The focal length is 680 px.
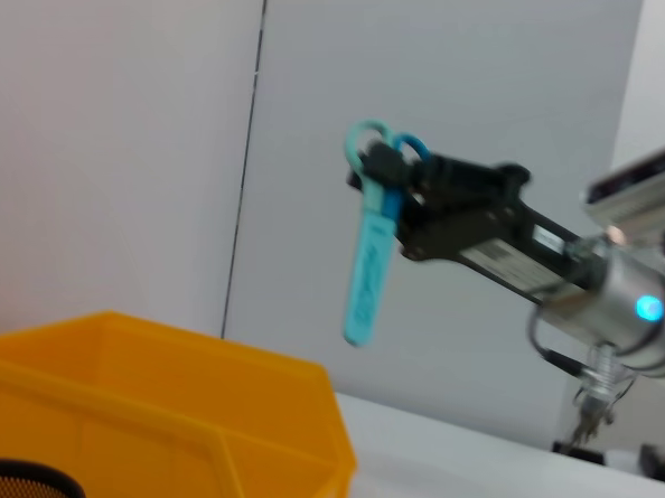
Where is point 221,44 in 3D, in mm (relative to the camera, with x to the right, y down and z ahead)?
(-114, -210, 704)

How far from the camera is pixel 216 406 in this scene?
0.48 m

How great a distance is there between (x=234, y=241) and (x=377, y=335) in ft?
0.67

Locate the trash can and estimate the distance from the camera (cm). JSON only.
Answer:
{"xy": [161, 411], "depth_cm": 34.1}

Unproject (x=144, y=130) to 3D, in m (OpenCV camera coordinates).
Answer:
(-0.169, -0.107, 0.616)

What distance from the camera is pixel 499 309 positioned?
2.388ft

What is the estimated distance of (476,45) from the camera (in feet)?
2.31

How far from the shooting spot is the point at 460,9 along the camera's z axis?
706mm

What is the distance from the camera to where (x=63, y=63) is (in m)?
0.51

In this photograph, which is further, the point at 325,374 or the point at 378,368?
the point at 378,368

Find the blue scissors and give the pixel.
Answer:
[370,250]

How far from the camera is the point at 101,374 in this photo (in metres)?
0.51

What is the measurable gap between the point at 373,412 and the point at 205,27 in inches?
16.91

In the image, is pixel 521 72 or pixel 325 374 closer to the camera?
pixel 325 374

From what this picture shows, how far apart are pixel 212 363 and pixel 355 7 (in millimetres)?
439

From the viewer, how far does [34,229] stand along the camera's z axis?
1.694 feet

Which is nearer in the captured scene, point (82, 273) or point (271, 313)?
point (82, 273)

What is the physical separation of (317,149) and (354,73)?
91 mm

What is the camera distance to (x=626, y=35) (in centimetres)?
67.2
